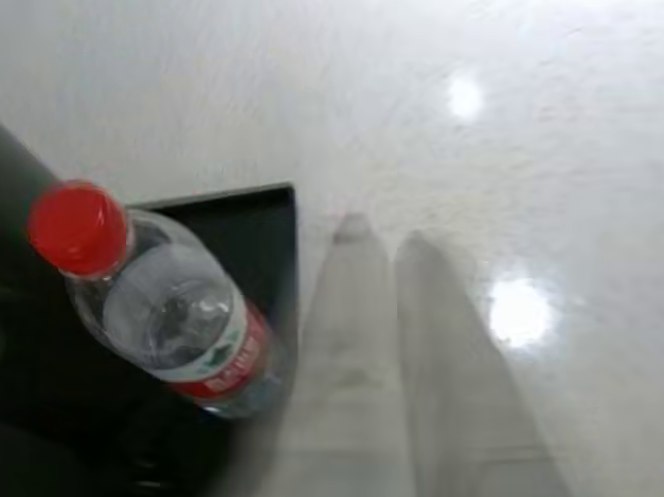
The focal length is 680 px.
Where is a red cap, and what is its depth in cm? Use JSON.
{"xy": [77, 220], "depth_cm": 24.2}
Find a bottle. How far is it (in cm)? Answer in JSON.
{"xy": [162, 307], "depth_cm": 28.9}
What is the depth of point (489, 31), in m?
0.49
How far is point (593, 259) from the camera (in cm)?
42.0
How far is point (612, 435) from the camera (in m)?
0.38
